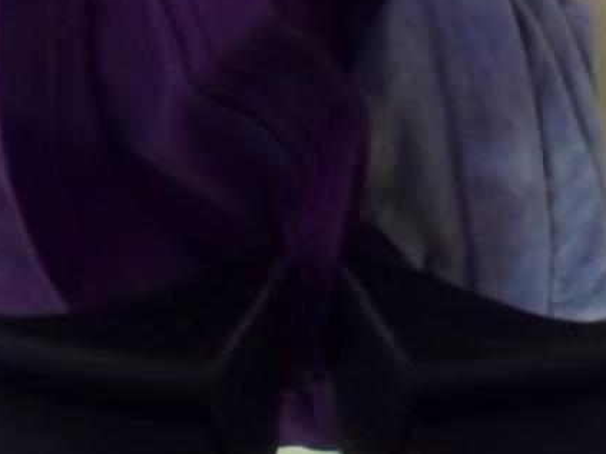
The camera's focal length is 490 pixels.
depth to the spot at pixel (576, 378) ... 4.0 cm
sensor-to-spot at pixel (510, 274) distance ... 10.4 cm
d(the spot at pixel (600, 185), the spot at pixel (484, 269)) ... 3.3 cm
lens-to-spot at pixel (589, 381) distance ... 4.0 cm
